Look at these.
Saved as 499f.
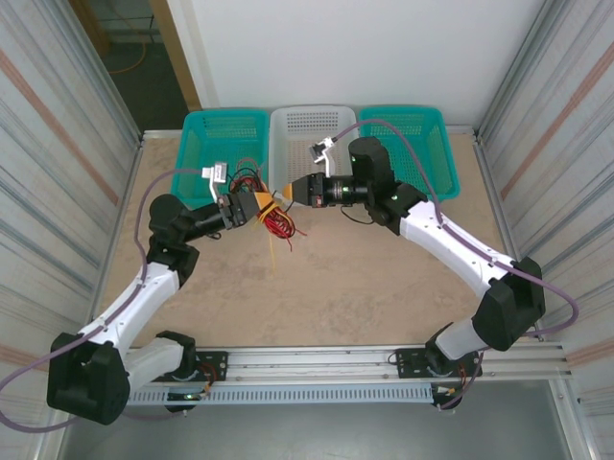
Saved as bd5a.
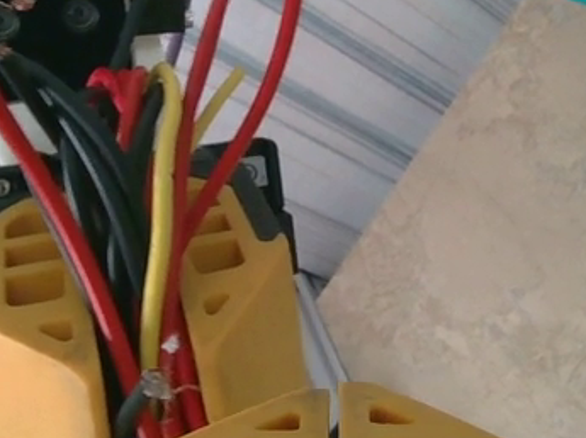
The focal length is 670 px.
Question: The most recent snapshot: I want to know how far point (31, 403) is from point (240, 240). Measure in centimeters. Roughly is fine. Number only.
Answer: 5

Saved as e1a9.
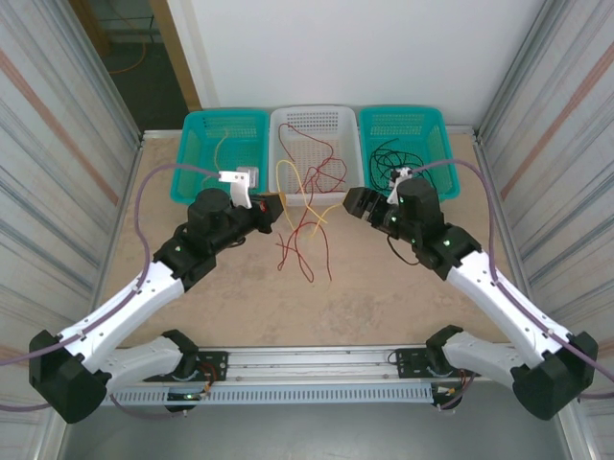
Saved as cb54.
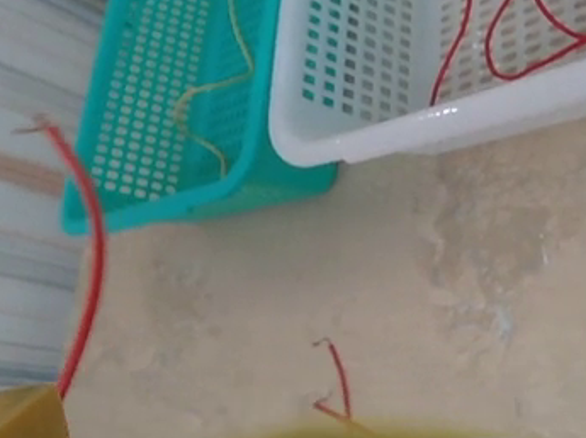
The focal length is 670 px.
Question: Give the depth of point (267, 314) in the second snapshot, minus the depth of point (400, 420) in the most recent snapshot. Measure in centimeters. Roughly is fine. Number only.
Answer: -27

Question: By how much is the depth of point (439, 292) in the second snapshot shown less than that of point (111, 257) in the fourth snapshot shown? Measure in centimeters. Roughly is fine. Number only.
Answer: 16

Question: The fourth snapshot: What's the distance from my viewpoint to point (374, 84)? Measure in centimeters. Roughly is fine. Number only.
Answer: 42

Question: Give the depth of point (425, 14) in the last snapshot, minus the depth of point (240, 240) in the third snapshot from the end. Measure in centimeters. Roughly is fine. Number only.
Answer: 31

